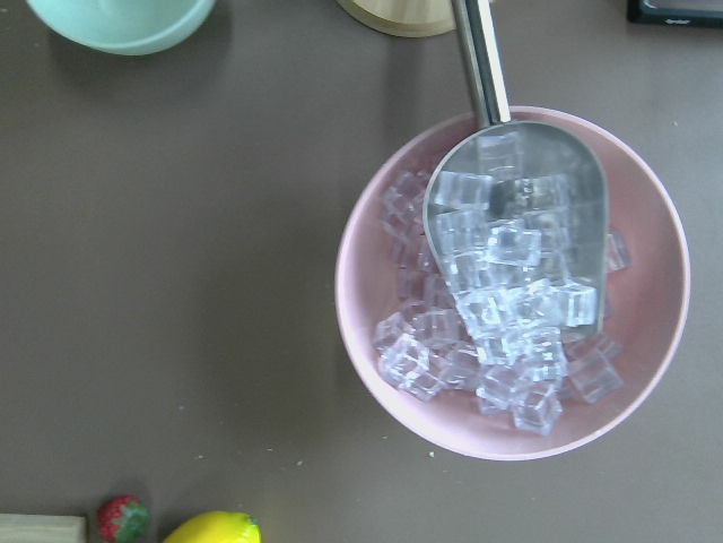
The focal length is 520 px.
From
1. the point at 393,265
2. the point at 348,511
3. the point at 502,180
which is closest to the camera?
the point at 502,180

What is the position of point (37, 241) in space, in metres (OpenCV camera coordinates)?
(-0.242, -0.021, 0.388)

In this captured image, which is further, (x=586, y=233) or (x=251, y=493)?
(x=251, y=493)

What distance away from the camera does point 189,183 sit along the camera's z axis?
0.389 meters

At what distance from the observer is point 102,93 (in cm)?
38.8

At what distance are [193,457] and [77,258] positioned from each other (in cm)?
17.2

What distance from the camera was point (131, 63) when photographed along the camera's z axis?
388 mm

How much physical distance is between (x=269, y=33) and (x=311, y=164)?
102 mm

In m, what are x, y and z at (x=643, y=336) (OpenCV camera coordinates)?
(0.170, 0.041, 0.317)

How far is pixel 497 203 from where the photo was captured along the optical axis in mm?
305

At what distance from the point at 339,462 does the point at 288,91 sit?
0.279 meters

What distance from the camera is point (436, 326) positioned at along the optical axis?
1.096 ft

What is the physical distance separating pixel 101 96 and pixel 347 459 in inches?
12.86

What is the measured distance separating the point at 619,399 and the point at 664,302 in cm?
6.3

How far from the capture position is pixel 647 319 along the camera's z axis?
12.54 inches

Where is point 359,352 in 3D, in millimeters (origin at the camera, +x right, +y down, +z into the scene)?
(-2, 48, 304)

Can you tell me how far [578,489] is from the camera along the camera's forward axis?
15.44 inches

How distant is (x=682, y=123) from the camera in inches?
15.38

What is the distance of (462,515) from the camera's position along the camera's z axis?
391 millimetres

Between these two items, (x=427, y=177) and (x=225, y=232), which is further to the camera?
(x=225, y=232)

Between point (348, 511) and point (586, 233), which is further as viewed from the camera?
point (348, 511)

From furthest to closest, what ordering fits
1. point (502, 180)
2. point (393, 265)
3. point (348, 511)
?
point (348, 511)
point (393, 265)
point (502, 180)

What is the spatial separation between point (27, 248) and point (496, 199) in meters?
0.339
